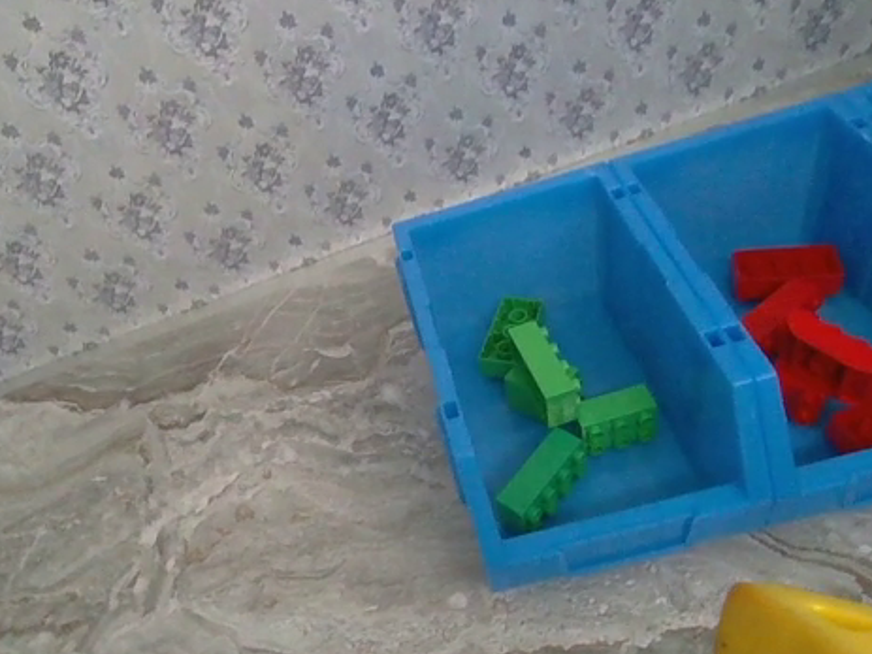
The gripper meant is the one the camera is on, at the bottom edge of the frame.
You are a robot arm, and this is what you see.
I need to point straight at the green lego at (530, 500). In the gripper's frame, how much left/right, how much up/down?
right 4.3 inches, down 7.7 inches
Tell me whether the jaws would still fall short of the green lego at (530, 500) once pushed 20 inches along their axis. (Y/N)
N
